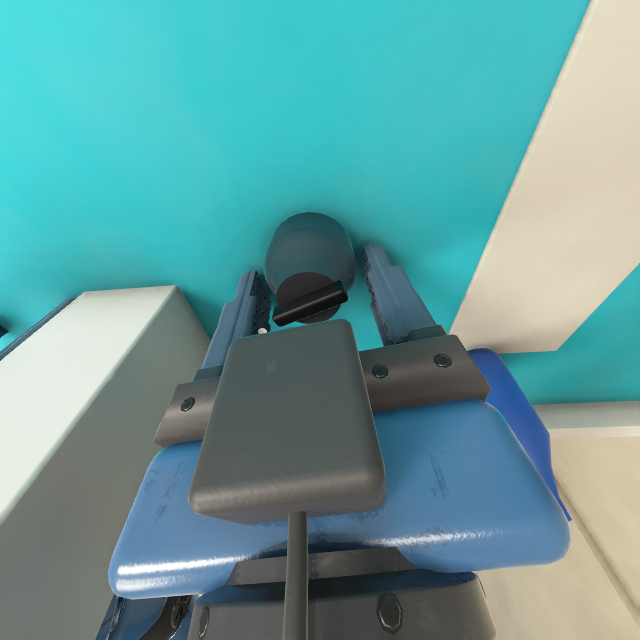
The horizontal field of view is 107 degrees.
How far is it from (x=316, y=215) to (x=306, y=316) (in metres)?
0.06

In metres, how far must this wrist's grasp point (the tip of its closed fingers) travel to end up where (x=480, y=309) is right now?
0.13

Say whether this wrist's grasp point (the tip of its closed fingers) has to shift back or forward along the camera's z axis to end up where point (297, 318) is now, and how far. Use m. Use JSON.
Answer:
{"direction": "back", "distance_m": 0.043}

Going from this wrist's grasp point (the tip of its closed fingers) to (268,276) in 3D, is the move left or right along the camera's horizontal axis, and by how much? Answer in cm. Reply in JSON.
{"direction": "left", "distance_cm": 2.3}

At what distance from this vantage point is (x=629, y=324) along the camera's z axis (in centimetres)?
19.2

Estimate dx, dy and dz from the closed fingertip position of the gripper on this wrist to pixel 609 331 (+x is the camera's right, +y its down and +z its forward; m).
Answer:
(0.248, 0.039, 0.042)

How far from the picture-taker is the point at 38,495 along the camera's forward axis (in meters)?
0.08

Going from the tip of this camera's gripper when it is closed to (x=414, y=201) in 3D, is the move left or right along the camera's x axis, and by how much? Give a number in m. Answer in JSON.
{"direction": "right", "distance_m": 0.056}

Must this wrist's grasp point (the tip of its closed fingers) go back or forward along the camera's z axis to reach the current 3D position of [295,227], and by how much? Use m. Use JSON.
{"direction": "back", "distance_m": 0.039}

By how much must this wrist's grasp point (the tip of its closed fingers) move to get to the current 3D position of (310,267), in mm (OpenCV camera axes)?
(0, 5, -50)

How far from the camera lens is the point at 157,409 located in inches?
5.44

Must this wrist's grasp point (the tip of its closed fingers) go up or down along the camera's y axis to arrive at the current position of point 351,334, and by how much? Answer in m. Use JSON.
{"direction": "down", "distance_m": 0.032}

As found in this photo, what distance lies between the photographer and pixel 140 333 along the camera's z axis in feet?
0.43

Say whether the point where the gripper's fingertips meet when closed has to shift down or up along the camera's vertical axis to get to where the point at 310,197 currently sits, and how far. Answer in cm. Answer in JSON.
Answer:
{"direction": "up", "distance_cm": 3.6}

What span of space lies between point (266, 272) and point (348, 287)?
4.5 cm

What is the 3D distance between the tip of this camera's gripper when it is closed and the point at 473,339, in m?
0.15

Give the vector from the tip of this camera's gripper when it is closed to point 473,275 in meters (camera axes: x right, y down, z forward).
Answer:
(0.108, -0.001, 0.004)

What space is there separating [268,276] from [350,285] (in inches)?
1.76

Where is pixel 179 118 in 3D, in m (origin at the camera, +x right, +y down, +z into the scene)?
(-0.062, -0.089, 0.103)

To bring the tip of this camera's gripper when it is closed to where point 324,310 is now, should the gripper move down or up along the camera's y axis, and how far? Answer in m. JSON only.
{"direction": "down", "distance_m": 0.024}
